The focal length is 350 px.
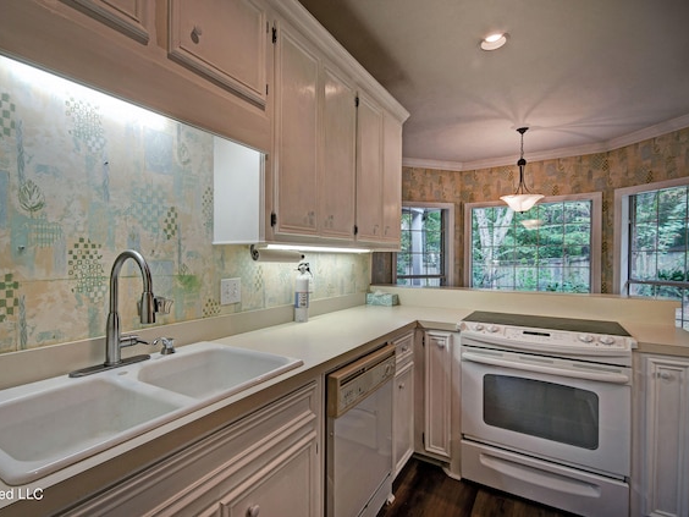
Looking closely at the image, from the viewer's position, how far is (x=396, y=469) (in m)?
2.01

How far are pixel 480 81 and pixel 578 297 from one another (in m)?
1.67

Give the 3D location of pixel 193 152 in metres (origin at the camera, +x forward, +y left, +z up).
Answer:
(1.49, 0.65, 0.46)

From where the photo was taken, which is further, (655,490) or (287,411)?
(655,490)

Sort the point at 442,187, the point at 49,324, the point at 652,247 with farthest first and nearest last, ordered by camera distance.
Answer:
the point at 442,187 → the point at 652,247 → the point at 49,324

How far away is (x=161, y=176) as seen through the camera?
1.36m

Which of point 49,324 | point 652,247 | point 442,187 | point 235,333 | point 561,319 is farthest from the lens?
point 442,187

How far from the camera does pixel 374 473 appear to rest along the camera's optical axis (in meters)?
1.71

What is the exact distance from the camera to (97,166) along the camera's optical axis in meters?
1.15

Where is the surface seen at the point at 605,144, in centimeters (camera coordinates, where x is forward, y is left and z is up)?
(417, -298, 131)

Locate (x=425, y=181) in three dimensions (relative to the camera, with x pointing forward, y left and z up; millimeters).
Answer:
(4764, -1079, 1034)

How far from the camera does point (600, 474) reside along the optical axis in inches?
72.0

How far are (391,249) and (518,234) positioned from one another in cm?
287

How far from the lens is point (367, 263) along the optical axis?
119 inches

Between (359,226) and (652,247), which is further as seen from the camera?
(652,247)

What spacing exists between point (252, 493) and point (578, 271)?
4669mm

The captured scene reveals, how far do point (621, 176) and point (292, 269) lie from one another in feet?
13.3

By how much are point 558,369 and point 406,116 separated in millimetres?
1957

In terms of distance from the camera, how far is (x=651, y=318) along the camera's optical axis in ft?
7.38

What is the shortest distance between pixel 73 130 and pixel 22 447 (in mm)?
921

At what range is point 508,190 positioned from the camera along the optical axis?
474 centimetres

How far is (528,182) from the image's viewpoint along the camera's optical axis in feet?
15.3
